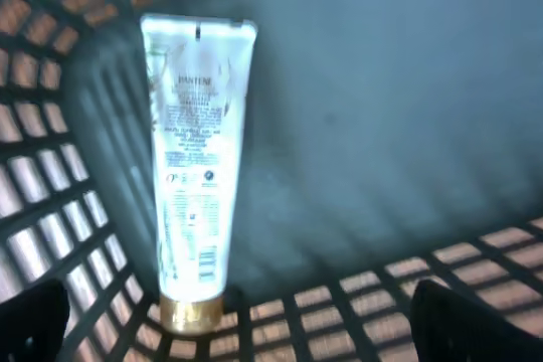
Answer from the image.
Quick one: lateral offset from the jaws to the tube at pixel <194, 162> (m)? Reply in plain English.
For the fingers to line up with the tube at pixel <194, 162>, the hand should shift 0.026 metres to the left.
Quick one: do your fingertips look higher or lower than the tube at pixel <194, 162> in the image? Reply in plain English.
The fingertips are lower in the image.
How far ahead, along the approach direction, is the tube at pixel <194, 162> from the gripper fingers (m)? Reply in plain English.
Ignoring sideways offset, the tube at pixel <194, 162> is ahead of the fingertips along the gripper's axis by 0.128 metres.
